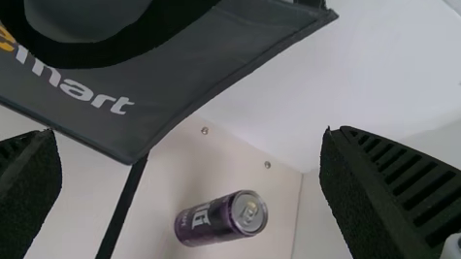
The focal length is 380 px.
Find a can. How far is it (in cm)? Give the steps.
Position in the image: (219, 218)
Edges: (214, 199), (228, 241)
Apparent size = √((228 − 214)² + (241 − 199)²) = 44 px
True size ≈ 5.4 cm
Depth = focal length × true size / apparent size = 380 × 5.4 / 44 = 46.6 cm
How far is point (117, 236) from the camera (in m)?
0.518
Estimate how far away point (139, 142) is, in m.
0.490
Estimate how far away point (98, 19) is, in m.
0.264
